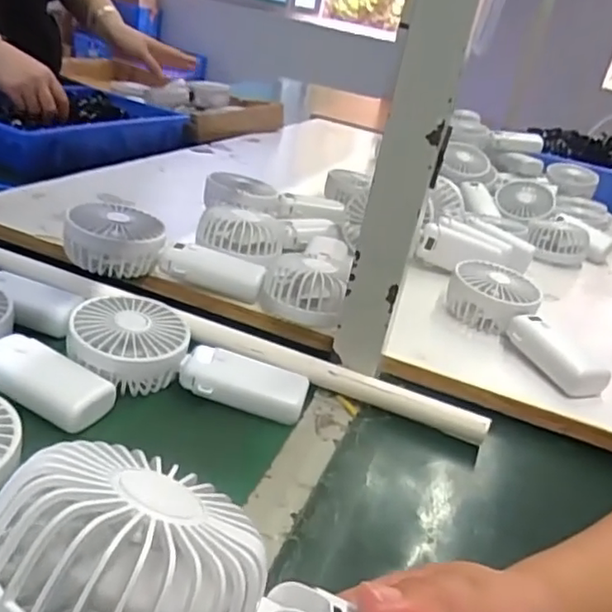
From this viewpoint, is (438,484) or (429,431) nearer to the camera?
(438,484)

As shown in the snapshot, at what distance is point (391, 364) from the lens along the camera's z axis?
0.52 m

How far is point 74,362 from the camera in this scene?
1.437 ft

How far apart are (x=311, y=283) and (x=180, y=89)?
81.6 cm

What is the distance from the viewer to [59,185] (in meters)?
0.72

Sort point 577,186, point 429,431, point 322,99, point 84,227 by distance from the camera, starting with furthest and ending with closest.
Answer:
point 322,99
point 577,186
point 84,227
point 429,431

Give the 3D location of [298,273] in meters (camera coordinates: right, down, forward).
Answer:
(-0.006, -0.028, 0.537)

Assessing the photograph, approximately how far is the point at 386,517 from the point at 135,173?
598 millimetres

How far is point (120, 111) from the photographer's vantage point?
1096 mm

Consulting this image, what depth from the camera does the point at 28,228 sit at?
1.993 ft

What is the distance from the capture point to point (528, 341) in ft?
1.81

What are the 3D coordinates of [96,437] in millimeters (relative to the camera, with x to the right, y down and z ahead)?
(-140, 88, 420)

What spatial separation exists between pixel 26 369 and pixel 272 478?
180mm

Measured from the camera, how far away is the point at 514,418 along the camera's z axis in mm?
505

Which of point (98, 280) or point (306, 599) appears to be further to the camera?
point (98, 280)

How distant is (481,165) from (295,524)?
0.75m

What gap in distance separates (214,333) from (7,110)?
2.271 ft

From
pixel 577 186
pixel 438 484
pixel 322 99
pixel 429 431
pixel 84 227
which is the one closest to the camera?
pixel 438 484

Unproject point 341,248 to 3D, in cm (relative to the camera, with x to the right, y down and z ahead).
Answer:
(3.9, -6.3, 68.5)

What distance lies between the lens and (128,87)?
1.28 metres

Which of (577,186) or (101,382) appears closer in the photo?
(101,382)

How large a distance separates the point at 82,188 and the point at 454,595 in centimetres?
64.7

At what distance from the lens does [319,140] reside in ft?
4.35
